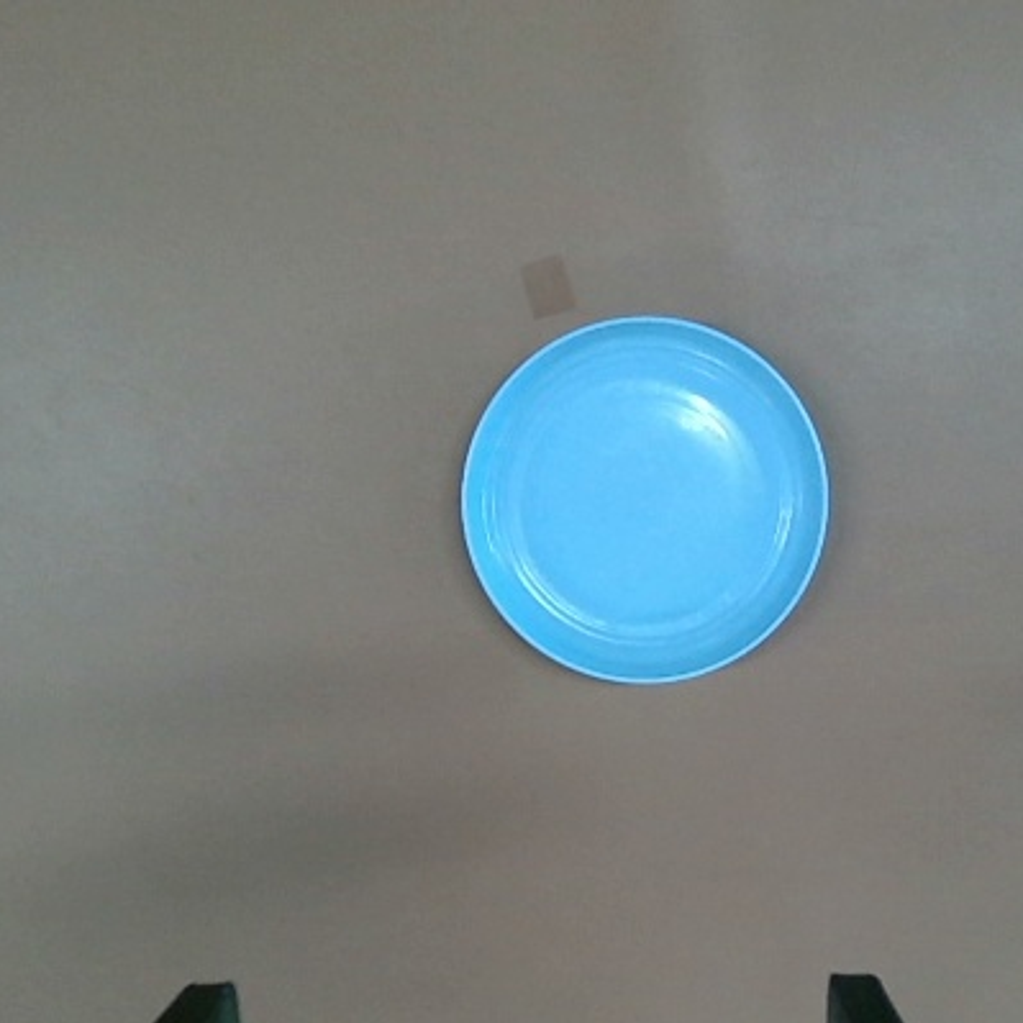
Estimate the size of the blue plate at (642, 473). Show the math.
True size ≈ 19.7 cm
Edge pixels: (462, 499), (826, 499)
Size in the image = 826 - 462 = 364 px
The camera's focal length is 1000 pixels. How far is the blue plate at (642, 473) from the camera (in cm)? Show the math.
Depth = focal length · true size / size in the image = 1000 · 19.7 / 364 = 54.1 cm
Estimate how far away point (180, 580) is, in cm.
57.1
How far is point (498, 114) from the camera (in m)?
0.525
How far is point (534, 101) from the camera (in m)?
0.523
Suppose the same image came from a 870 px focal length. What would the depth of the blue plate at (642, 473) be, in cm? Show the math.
Depth = focal length · true size / size in the image = 870 · 19.7 / 364 = 47.1 cm
